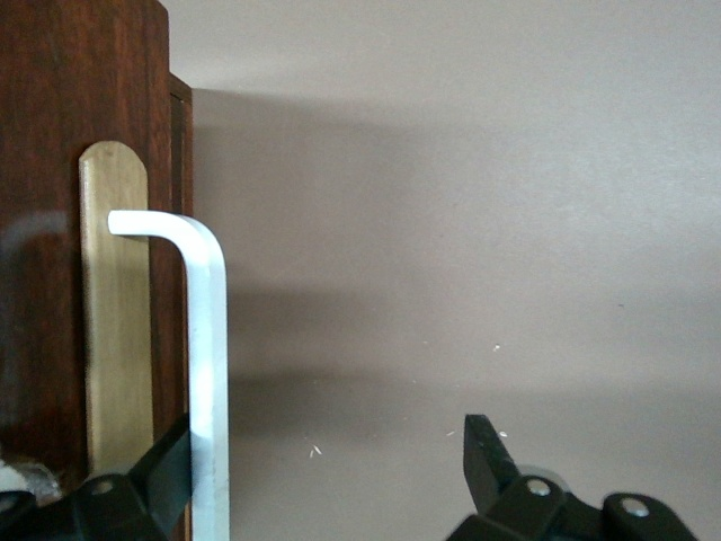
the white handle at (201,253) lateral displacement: left: 4cm
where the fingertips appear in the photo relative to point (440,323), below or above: below
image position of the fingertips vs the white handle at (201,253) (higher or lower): lower
